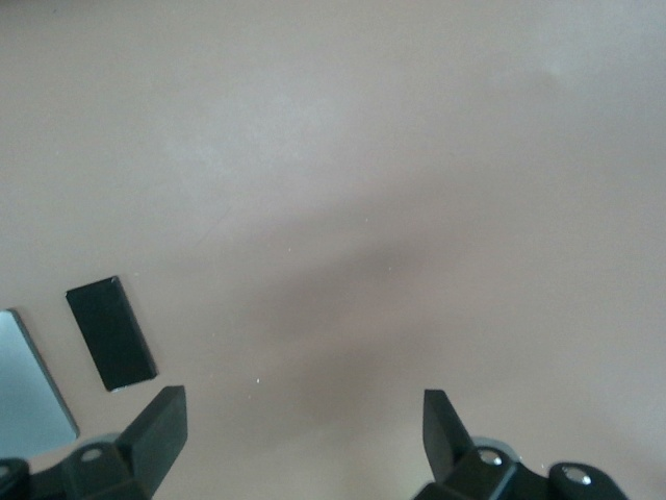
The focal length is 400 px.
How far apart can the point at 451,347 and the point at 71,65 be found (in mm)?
653

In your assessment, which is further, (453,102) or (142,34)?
(453,102)

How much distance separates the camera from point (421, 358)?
628mm

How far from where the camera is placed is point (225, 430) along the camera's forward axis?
0.61m

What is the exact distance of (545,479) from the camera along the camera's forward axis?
0.10 metres

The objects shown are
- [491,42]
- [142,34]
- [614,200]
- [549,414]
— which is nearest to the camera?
[142,34]

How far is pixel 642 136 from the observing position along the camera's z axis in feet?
1.98

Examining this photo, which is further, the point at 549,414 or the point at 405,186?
the point at 549,414

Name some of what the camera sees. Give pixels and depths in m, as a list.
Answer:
- phone (110, 331): 0.559 m

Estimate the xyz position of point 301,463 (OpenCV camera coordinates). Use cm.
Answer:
(-5.5, 33.6, 63.7)

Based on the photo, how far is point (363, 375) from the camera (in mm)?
622

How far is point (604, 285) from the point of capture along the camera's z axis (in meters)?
0.64

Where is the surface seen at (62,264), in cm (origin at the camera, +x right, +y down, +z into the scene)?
(-37.0, 1.7, 54.1)

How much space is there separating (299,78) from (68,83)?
29.1cm

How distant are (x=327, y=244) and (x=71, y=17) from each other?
0.43m

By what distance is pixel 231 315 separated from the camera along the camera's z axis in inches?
22.86

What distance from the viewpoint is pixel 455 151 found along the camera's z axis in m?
0.57

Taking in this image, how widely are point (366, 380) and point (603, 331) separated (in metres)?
0.40
